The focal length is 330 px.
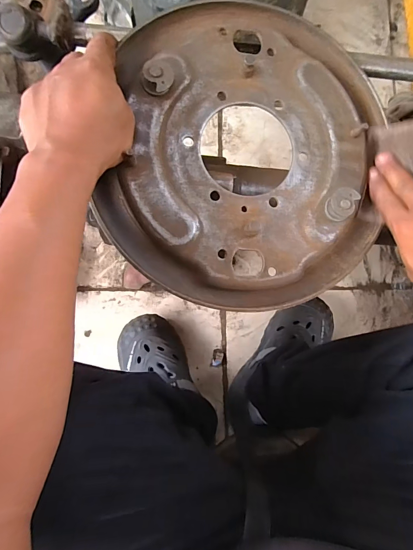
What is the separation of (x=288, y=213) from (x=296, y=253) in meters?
0.040

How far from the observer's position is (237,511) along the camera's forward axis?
28.9 centimetres

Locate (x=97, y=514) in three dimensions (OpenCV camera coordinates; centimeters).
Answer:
(-7.3, 16.0, 22.5)

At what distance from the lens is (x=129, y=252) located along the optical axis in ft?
0.980

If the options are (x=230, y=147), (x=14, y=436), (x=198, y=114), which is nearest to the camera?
(x=14, y=436)

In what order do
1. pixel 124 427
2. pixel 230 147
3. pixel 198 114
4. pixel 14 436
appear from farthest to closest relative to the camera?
pixel 230 147 → pixel 198 114 → pixel 124 427 → pixel 14 436

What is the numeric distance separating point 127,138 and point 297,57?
0.195m

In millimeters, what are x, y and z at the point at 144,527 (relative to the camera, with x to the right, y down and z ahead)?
(-45, 184, 245)

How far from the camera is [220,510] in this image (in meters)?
0.279

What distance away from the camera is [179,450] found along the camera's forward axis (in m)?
0.298

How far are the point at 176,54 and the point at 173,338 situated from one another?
44.6 centimetres

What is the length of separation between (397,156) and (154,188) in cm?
24.7

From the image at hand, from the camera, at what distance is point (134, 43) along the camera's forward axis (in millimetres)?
309

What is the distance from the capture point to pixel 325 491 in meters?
0.332

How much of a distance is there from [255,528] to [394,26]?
972mm

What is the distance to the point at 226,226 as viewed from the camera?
30.6cm

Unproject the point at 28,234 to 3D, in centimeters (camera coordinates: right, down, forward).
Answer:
(-11.0, -2.5, 20.4)

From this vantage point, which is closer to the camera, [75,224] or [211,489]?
[75,224]

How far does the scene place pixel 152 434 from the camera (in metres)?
0.290

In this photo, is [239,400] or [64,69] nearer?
[64,69]

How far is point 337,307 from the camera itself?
2.167 ft

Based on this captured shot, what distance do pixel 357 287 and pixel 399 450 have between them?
1.376ft
